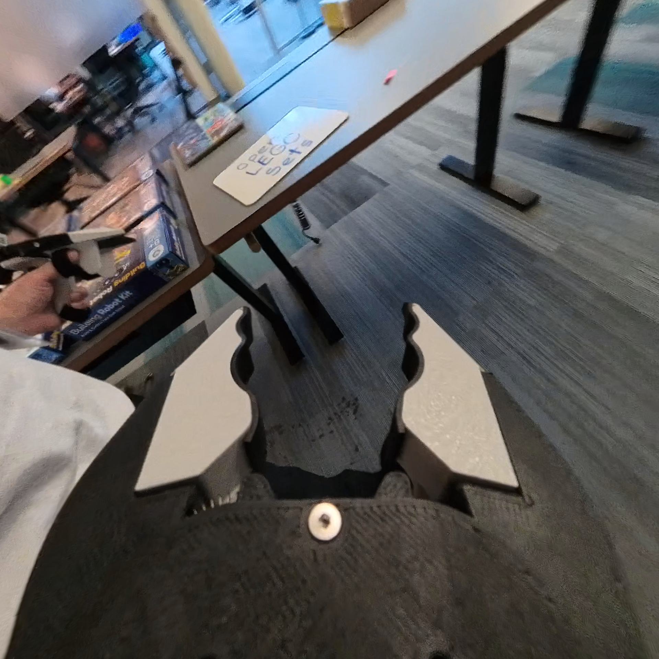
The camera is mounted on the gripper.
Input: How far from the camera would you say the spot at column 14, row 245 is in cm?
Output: 37 cm
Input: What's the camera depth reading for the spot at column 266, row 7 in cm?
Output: 441 cm
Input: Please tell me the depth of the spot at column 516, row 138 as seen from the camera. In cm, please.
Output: 142 cm
